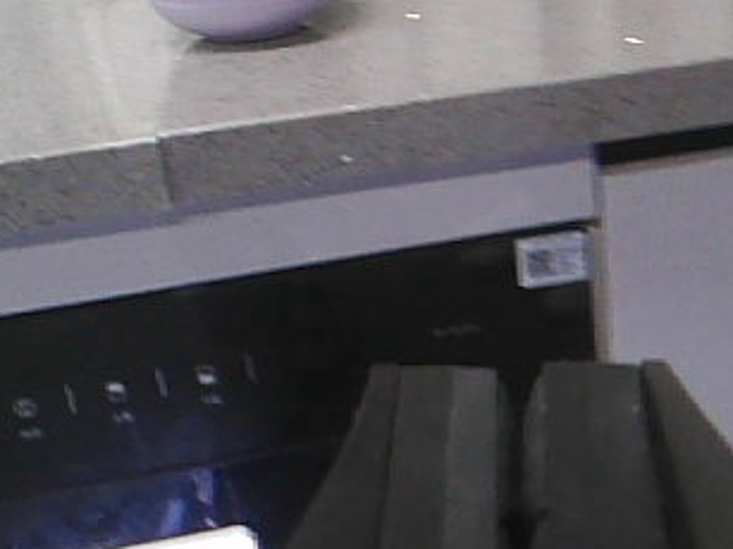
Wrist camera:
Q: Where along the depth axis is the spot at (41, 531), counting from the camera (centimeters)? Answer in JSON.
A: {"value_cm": 72.1}
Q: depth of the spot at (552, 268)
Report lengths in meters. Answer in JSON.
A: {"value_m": 0.682}
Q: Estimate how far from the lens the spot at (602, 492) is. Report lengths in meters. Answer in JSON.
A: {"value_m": 0.096}
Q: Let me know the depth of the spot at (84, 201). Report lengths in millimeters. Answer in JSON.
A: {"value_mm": 623}
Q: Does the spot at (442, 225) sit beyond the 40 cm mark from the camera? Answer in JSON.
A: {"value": true}
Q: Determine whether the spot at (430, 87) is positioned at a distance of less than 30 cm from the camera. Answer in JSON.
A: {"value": false}
